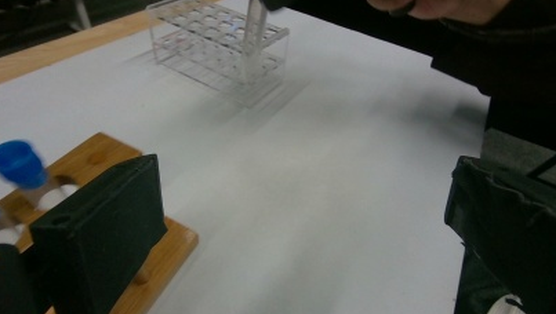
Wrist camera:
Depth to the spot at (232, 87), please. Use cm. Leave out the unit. 38.0
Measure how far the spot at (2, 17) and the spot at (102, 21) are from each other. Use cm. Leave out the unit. 49.5
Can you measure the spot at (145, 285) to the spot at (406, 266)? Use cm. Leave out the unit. 19.4
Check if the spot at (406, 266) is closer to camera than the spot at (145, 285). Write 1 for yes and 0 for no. 0
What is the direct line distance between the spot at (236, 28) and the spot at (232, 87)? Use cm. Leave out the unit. 7.1
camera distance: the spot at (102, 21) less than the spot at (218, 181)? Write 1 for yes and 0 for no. 0
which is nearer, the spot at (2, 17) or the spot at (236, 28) spot at (236, 28)
